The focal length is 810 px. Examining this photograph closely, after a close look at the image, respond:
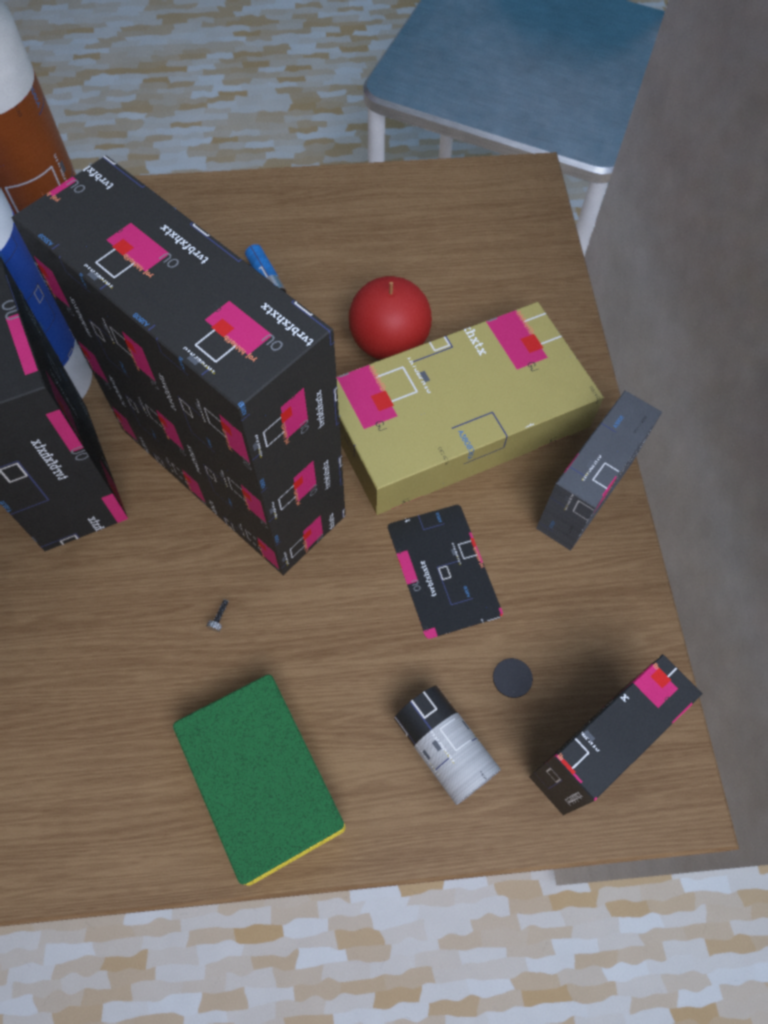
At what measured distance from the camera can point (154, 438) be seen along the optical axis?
532mm

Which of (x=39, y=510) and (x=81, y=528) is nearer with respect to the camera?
(x=39, y=510)

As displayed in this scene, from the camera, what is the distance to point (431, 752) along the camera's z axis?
0.469m

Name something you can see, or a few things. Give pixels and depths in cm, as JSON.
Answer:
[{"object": "coin", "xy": [512, 678], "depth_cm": 51.4}, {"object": "box", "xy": [461, 406], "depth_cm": 55.7}]

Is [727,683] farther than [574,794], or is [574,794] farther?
[727,683]

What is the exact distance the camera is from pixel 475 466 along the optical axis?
567 millimetres

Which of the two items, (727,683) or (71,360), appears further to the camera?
(727,683)

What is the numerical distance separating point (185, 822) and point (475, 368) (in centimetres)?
34.8

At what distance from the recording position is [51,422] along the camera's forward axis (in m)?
0.442

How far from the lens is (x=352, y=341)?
629 mm

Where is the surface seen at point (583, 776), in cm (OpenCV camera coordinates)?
(10.2, 13.6, 41.7)

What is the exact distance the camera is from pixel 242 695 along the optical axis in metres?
0.481

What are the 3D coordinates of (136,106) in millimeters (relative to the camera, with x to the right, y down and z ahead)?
(-590, -967, 1943)

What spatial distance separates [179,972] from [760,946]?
84.3cm

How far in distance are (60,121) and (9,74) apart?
164.0 cm

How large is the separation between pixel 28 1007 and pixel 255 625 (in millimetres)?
969

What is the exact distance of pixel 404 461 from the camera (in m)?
0.538

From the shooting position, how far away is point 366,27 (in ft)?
6.832
